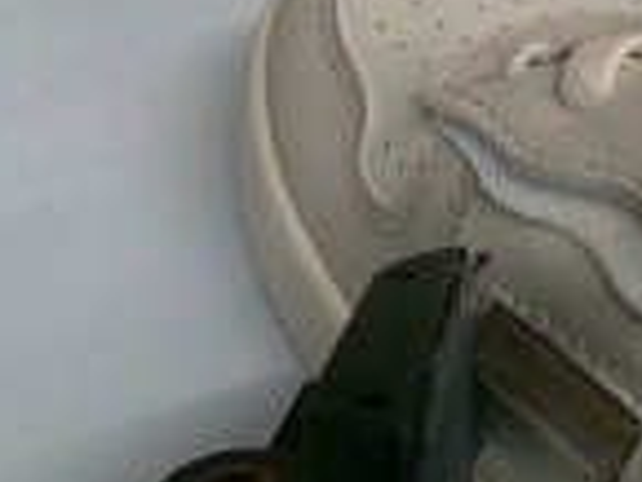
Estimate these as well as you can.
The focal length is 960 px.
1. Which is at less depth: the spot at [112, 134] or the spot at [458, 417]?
The spot at [458, 417]
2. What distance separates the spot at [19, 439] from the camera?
13.3 centimeters
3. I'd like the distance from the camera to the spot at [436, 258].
9.3 centimeters
